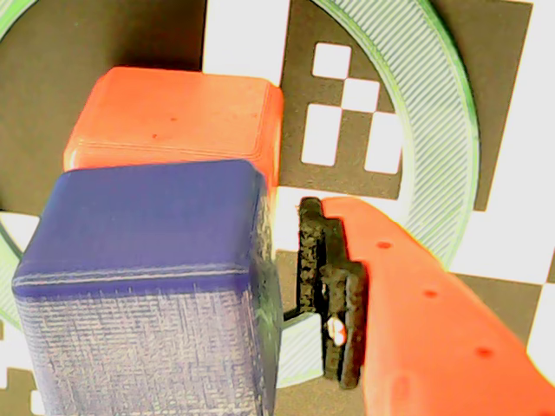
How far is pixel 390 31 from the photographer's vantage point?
0.190m

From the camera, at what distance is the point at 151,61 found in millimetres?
198

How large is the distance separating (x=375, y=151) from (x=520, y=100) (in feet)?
0.178

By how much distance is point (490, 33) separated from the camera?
0.623 ft

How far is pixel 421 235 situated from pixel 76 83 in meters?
0.140

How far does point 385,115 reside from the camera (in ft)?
0.661

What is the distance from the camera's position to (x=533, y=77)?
0.195m

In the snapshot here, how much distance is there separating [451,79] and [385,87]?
2.3 cm

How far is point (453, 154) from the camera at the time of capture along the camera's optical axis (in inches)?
8.04

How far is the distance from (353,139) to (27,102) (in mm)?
121

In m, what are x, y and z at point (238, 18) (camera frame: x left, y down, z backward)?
(0.020, -0.062, -0.191)

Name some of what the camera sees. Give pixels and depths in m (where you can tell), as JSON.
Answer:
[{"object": "green circle", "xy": [434, 130], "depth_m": 0.202}, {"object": "blue cube", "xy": [147, 261]}, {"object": "red cube", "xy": [173, 112]}]

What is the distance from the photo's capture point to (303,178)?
213 mm

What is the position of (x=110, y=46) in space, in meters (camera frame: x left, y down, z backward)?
(0.066, -0.055, -0.196)

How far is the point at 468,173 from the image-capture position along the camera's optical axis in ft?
0.678
